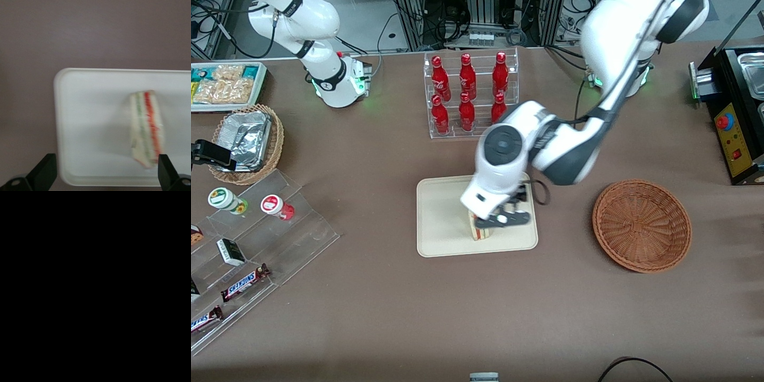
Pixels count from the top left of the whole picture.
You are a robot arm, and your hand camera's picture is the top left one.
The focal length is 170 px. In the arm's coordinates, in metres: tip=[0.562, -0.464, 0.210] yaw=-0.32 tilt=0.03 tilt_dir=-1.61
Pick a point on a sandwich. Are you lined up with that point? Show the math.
Sandwich: pixel (145, 129)
Going straight down, the gripper lands at: (114, 107)
Gap right in the image ≈ 0.057 m
Gap up in the image ≈ -0.030 m
Image right, in the arm's axes = (cos(yaw), sin(yaw)) = (cos(-0.32), sin(-0.32)) = (0.949, -0.315)
Image up, in the arm's axes = (-sin(yaw), cos(yaw)) = (0.315, 0.949)
Move = gap right × image right + gap up × image up = 0.057 × (0.949, -0.315) + (-0.030) × (0.315, 0.949) = (0.045, -0.046) m
Goal = tip + move = (0.562, -0.464) + (0.045, -0.046) = (0.607, -0.510) m
Distance to move = √(0.045² + (-0.046)²) = 0.064 m
Lined up (within 0.02 m)? 0.064 ≥ 0.02, so no
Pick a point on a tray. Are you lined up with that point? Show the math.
Tray: pixel (89, 125)
Going straight down, the gripper lands at: (114, 107)
Gap right in the image ≈ -0.055 m
Gap up in the image ≈ -0.040 m
Image right, in the arm's axes = (cos(yaw), sin(yaw)) = (cos(-0.32), sin(-0.32)) = (0.949, -0.315)
Image up, in the arm's axes = (-sin(yaw), cos(yaw)) = (0.315, 0.949)
Move = gap right × image right + gap up × image up = -0.055 × (0.949, -0.315) + (-0.040) × (0.315, 0.949) = (-0.065, -0.021) m
Goal = tip + move = (0.562, -0.464) + (-0.065, -0.021) = (0.497, -0.485) m
Distance to move = √((-0.065)² + (-0.021)²) = 0.068 m
Lined up (within 0.02 m)? 0.068 ≥ 0.02, so no
